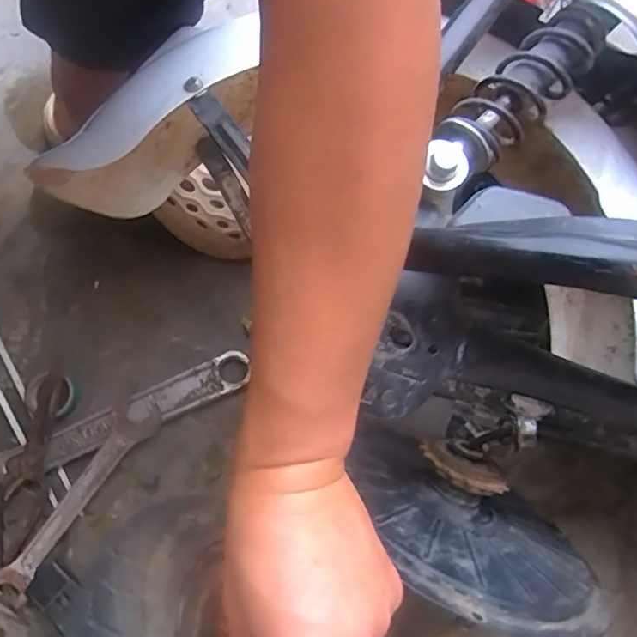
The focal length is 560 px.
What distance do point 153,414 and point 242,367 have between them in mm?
96

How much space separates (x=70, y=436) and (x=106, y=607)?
27.3 centimetres

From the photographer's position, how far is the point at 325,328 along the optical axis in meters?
0.236

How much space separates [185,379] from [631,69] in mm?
438

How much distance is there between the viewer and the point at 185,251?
0.580m

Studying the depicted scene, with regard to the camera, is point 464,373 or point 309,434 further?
point 464,373

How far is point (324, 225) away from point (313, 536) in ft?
0.452

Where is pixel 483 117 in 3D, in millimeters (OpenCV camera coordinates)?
(96, -119, 338)

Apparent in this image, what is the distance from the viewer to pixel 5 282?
56.0cm

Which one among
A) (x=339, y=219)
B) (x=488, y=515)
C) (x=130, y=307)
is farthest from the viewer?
(x=130, y=307)

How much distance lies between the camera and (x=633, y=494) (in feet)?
1.874

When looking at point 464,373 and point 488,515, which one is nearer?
point 464,373

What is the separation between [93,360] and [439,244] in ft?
1.343

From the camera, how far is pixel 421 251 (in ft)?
0.889

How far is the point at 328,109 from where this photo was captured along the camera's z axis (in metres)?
0.196

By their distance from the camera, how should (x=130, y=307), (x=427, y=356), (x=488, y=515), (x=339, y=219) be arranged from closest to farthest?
(x=339, y=219)
(x=427, y=356)
(x=488, y=515)
(x=130, y=307)

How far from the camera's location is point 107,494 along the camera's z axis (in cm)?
52.5

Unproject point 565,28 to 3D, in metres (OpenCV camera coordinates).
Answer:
(0.142, -0.169, 0.336)

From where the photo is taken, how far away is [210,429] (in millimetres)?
552

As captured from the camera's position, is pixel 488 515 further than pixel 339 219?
Yes

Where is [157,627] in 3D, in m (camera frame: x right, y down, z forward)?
(-0.081, 0.153, 0.281)

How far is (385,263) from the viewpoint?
0.772 feet

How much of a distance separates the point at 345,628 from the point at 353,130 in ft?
0.648
